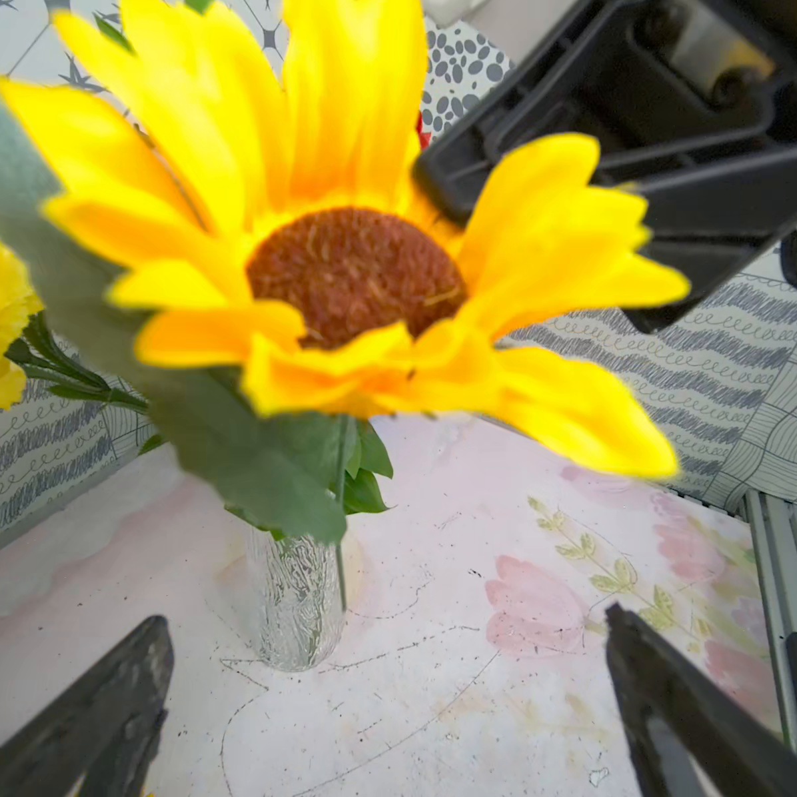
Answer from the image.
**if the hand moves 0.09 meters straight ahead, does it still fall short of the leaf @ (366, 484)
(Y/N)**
Y.

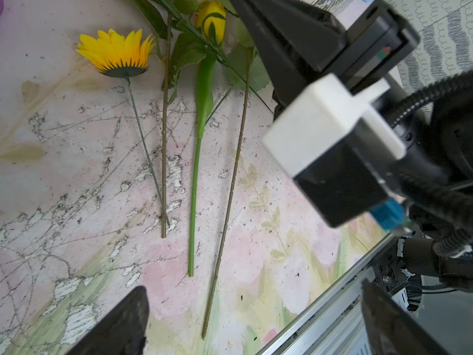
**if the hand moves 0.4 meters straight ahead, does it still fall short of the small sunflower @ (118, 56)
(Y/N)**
N.

